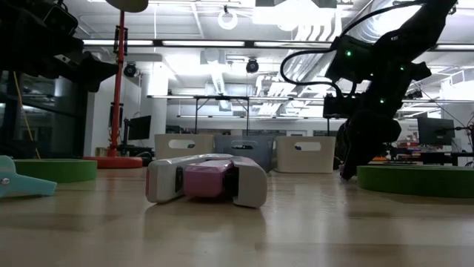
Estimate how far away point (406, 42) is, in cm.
37.2
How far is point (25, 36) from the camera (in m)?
0.311
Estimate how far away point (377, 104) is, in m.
0.385
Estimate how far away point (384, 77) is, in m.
0.387
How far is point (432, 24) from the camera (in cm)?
37.6
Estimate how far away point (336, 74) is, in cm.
41.7
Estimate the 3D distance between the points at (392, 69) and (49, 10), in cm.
53.6
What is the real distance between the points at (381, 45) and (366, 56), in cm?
2.8
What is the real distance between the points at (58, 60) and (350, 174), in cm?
50.7
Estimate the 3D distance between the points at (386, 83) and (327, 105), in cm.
9.4
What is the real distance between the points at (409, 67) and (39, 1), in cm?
57.6
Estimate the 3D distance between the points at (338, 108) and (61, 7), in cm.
46.6
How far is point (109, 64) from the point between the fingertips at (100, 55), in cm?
3.8
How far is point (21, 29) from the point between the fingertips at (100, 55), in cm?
8.9
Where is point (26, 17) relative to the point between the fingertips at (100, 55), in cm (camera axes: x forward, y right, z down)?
-4.5, -7.0, -3.5
